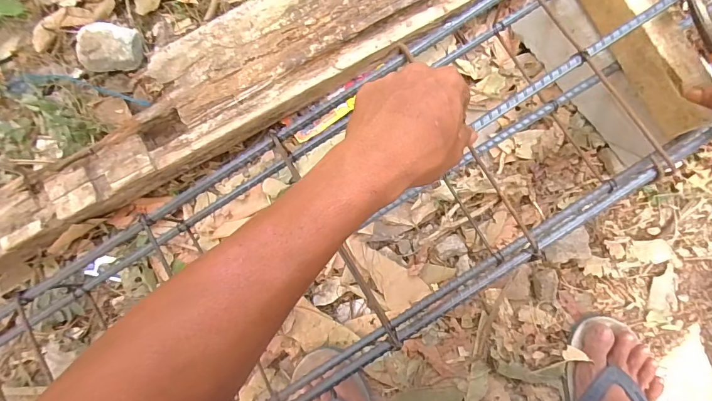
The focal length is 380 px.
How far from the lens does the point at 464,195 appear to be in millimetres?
537

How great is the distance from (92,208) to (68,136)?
13.9 centimetres

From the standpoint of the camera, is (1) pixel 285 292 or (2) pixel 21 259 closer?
(1) pixel 285 292

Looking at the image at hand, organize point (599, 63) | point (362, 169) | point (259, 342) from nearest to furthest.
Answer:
point (259, 342) → point (362, 169) → point (599, 63)

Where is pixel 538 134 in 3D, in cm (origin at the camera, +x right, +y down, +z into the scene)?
(25.2, -9.1, 52.7)

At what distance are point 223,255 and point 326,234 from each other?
0.057m

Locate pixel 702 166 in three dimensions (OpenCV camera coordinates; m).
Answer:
(0.470, -0.045, 0.517)

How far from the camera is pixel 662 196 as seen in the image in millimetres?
517

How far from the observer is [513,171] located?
0.541 m

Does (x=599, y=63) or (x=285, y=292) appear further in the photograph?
(x=599, y=63)

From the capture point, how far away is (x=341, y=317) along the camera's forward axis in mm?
535

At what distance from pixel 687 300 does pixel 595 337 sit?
0.146 m

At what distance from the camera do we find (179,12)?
1.884ft

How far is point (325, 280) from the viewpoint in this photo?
0.540 metres

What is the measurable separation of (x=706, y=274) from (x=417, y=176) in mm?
511

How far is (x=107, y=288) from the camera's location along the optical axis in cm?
54.3

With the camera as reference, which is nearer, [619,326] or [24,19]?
[619,326]

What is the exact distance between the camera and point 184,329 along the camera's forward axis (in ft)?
0.590

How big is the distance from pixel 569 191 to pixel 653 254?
0.134m

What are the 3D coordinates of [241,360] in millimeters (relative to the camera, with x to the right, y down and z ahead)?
(-59, 82, 196)

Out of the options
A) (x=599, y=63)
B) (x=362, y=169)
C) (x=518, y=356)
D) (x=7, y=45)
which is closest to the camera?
(x=362, y=169)

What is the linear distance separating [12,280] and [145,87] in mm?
337

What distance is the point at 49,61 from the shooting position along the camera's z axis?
571 mm
